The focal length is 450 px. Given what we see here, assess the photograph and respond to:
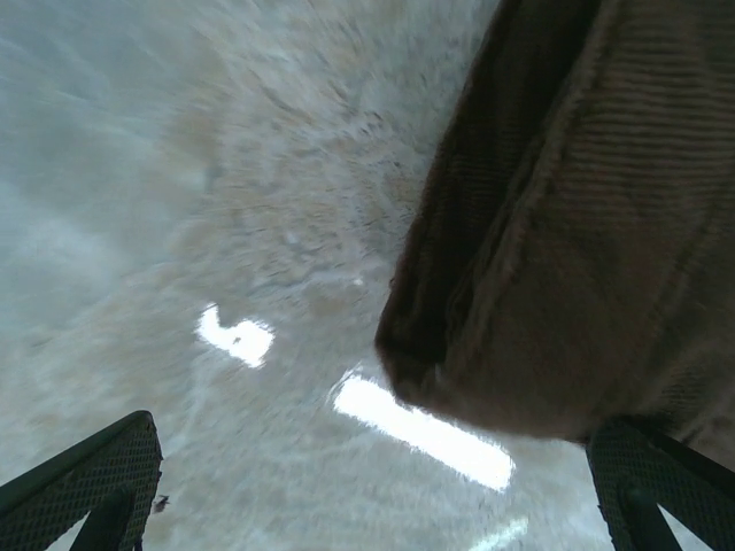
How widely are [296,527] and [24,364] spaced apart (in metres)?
0.095

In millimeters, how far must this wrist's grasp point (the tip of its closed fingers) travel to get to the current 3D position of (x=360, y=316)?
30

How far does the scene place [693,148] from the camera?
3.29 inches

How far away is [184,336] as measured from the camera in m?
0.116

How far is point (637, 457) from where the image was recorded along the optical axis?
7.7 centimetres

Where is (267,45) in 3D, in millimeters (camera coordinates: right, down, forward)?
(-19, -46, 87)

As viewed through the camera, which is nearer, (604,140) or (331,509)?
(604,140)

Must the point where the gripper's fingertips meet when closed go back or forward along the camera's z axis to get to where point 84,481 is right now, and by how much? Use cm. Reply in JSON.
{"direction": "back", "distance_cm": 2.4}

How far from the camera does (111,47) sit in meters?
0.087

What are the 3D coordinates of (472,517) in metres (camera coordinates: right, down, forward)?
(0.035, 0.078, 0.146)

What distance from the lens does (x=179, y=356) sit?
118 millimetres

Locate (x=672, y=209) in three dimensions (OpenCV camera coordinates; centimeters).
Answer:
(5.9, -1.4, 8.6)

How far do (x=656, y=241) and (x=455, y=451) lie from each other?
8.0 centimetres

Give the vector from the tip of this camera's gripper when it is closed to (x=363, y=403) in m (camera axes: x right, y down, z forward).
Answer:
(-0.002, 0.002, 0.030)

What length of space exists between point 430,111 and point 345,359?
65mm

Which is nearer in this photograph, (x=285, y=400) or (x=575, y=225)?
(x=575, y=225)

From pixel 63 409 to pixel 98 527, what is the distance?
59mm

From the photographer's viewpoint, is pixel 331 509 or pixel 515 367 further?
pixel 331 509

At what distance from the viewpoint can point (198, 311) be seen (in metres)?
0.113

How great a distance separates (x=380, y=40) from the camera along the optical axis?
3.40 inches

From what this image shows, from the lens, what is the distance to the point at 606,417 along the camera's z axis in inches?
3.54

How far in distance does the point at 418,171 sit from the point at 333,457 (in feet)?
0.287

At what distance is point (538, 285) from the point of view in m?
0.091

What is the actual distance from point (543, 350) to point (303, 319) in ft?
0.186

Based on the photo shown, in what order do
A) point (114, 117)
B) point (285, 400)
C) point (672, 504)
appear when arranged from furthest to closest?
point (285, 400), point (114, 117), point (672, 504)

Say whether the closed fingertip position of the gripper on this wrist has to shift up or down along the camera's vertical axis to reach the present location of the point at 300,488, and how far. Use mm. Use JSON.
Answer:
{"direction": "down", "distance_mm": 32}

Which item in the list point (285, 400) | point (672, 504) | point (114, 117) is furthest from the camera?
point (285, 400)
